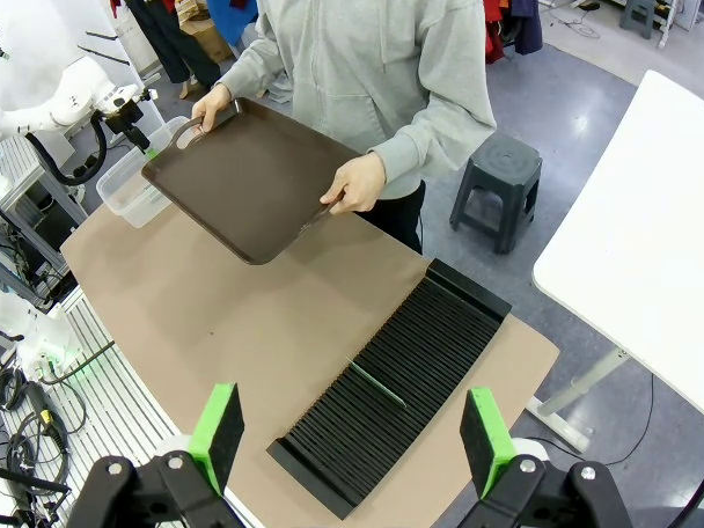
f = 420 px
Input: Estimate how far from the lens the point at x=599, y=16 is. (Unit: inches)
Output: 118.6 inches.
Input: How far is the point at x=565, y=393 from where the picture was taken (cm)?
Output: 111.3 centimetres.
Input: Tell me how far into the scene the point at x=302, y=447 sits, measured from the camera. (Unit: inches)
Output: 26.0 inches.
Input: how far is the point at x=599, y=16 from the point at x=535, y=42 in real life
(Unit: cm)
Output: 161.5 centimetres.
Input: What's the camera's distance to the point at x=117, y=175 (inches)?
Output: 40.5 inches.
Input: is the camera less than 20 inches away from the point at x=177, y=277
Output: No.
